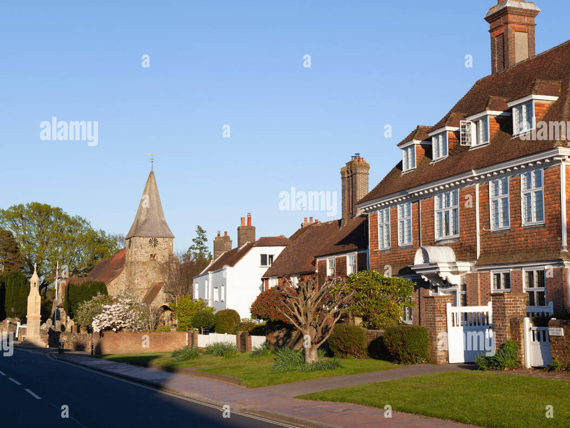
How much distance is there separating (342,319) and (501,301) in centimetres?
1310

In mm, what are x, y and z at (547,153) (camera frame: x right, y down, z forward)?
(8491, -1945, 22098)

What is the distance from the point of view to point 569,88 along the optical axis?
24.2 metres

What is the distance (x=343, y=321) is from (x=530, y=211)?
10.8 meters

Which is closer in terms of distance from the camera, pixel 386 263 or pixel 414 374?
pixel 414 374

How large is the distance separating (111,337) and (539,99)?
31.3 m

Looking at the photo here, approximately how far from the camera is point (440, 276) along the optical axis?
2665cm

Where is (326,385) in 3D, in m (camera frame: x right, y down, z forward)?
(1.15, 4.75, 18.98)

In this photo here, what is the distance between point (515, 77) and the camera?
28962 mm

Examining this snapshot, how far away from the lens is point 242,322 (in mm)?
50929

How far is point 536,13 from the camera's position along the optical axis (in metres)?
30.8

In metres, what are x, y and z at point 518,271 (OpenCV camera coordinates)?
(7.99, 1.97, 23.35)

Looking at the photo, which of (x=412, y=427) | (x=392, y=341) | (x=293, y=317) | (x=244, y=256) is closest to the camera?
(x=412, y=427)

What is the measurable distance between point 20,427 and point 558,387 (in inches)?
425

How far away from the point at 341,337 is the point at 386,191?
9.09 m

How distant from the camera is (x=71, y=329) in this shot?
6305cm

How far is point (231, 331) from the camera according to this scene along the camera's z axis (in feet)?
151

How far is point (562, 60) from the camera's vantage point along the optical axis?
26.1 m

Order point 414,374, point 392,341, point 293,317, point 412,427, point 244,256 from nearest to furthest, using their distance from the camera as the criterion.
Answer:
point 412,427
point 414,374
point 392,341
point 293,317
point 244,256

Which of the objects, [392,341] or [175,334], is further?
[175,334]

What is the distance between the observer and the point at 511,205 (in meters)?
24.1

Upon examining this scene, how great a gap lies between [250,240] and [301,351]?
126 ft
